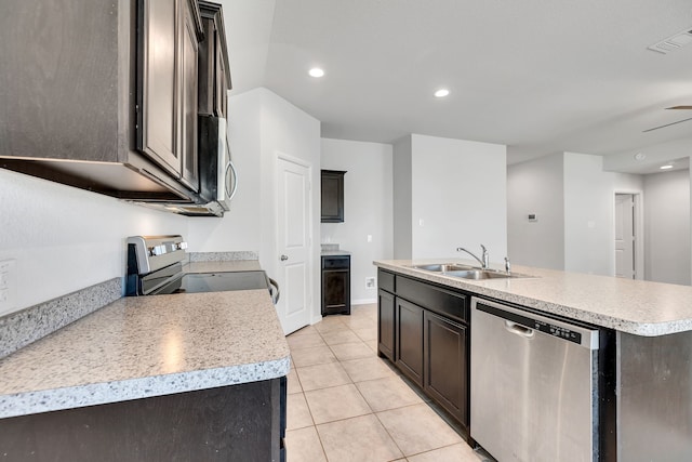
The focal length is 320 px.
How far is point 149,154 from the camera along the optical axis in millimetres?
693

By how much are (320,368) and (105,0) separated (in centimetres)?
271

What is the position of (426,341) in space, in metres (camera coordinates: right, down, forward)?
(0.55, 0.75, 2.17)

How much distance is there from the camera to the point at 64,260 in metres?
0.97

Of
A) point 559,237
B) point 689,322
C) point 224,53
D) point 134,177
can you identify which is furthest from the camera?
point 559,237

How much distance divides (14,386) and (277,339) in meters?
0.49

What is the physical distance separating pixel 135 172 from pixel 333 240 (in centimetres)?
436

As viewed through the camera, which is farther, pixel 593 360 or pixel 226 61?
pixel 226 61

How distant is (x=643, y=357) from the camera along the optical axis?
1.13 m

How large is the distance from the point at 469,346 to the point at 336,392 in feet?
3.64

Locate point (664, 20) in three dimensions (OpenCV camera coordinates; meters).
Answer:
(2.18, -1.45, 2.19)

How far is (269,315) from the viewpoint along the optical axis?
108 centimetres

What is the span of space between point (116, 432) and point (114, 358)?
0.47 ft

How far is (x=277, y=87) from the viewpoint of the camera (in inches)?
130

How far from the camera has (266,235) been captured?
332 centimetres

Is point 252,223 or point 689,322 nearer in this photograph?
point 689,322

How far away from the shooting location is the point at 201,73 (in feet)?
4.40

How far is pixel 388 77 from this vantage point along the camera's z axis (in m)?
3.08

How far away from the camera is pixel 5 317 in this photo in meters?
0.72

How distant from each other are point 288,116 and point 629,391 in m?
3.57

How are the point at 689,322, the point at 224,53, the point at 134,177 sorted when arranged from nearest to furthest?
the point at 134,177 → the point at 689,322 → the point at 224,53

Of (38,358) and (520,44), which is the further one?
(520,44)

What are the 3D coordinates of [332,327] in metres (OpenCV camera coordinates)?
(-0.17, 1.18, 3.91)
